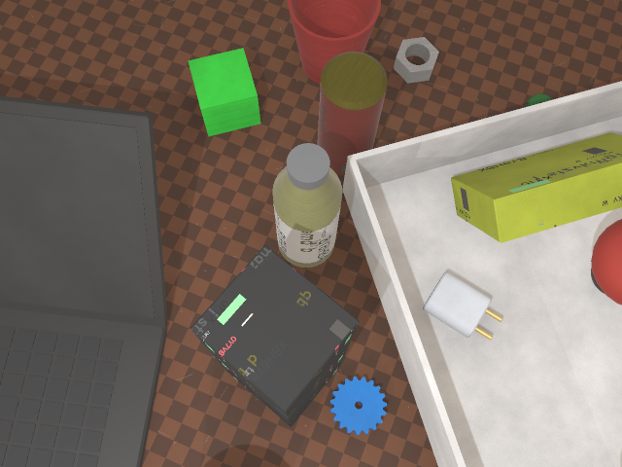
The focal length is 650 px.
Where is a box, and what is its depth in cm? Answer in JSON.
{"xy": [277, 334], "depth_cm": 37.8}
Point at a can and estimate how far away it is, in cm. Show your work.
Position in the image: (350, 106)
Endpoints: (318, 108), (379, 118)
Apparent size = sqrt((379 - 318)^2 + (118 - 108)^2) = 62 px
Actual size: about 5.0 cm
Distance = focal length * actual size / apparent size = 650 * 5.0 / 62 = 52.4 cm
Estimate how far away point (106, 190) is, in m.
0.486
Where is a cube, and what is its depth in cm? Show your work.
Position in the image: (225, 91)
Endpoints: (216, 54), (235, 128)
Apparent size = sqrt((235 - 216)^2 + (128 - 54)^2) = 76 px
Actual size: about 7.2 cm
Distance = focal length * actual size / apparent size = 650 * 7.2 / 76 = 61.6 cm
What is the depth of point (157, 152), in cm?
63.7
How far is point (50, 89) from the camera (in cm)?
65.7
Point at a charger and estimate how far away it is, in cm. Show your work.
Position in the image: (459, 305)
Endpoints: (453, 328), (477, 290)
Apparent size = sqrt((477 - 453)^2 + (328 - 290)^2) = 45 px
Actual size: about 4.0 cm
Distance = focal length * actual size / apparent size = 650 * 4.0 / 45 = 57.8 cm
